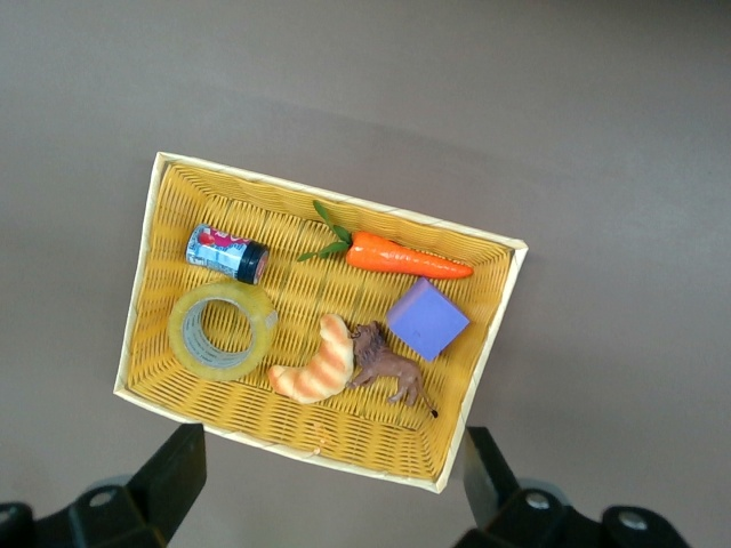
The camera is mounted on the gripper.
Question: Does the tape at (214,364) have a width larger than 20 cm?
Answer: no

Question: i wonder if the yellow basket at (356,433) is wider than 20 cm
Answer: yes

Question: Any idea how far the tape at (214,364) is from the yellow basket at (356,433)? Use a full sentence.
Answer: Measured in 3D, the distance from the tape at (214,364) to the yellow basket at (356,433) is 18.3 cm.

